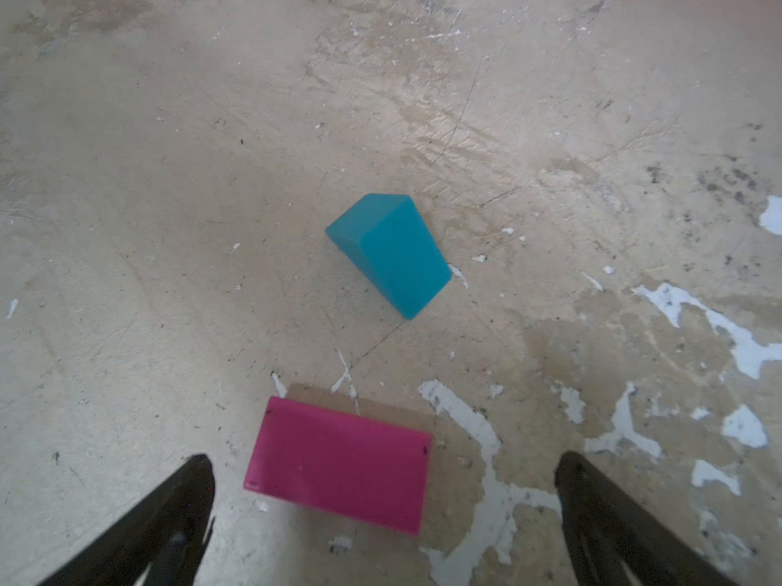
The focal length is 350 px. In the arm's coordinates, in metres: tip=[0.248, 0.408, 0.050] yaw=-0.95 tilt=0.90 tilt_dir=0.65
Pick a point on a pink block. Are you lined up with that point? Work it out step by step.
Pink block: pixel (334, 461)
Spot straight below the gripper: (382, 470)
Gap right in the picture ≈ -0.017 m
Gap up in the picture ≈ 0.002 m
Picture right, in the arm's axes = (cos(yaw), sin(yaw)) = (cos(-0.95), sin(-0.95)) = (0.582, -0.813)
Picture up, in the arm's axes = (-sin(yaw), cos(yaw)) = (0.813, 0.582)
Move = gap right * picture right + gap up * picture up = -0.017 * (0.582, -0.813) + 0.002 * (0.813, 0.582) = (-0.008, 0.015) m
Goal = tip + move = (0.248, 0.408) + (-0.008, 0.015) = (0.240, 0.423) m
Length of the move = sqrt((-0.008)^2 + 0.015^2) = 0.017 m
Lined up (within 0.02 m)? 0.017 < 0.02, so yes
